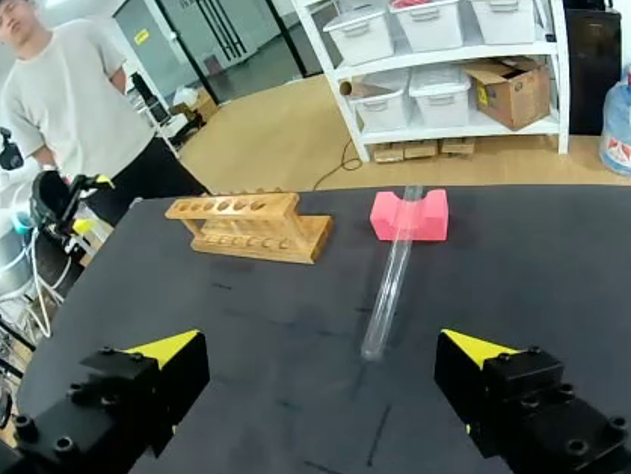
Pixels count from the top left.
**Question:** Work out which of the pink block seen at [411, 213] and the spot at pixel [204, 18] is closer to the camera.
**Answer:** the pink block seen at [411, 213]

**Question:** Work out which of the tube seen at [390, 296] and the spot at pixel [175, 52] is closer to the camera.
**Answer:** the tube seen at [390, 296]

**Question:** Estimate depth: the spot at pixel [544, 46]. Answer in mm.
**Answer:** around 890 millimetres

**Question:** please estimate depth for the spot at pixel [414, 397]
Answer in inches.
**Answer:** around 9.3 inches

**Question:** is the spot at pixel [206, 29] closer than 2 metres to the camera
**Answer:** nope

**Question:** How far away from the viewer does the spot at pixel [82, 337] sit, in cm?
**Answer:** around 48.8 centimetres

